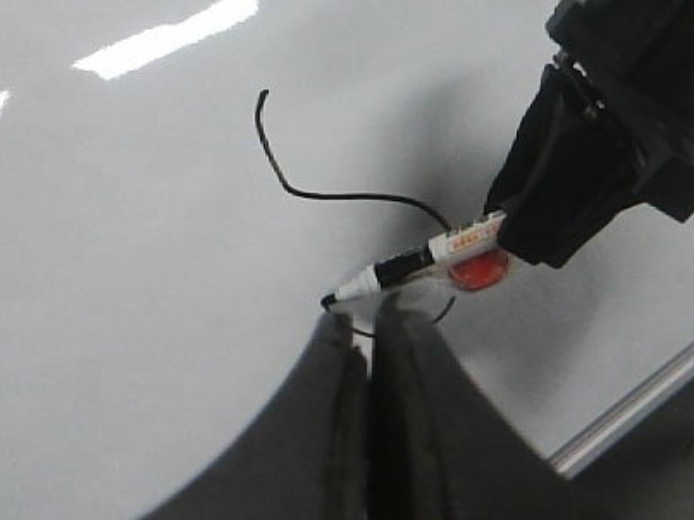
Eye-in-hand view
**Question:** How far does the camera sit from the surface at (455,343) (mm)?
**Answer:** 423

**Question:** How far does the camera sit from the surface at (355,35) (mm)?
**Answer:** 392

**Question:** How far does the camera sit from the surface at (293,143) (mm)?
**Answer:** 384

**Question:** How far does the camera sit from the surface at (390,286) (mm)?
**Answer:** 383

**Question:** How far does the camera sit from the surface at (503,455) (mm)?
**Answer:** 84

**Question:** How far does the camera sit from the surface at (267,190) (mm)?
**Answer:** 380

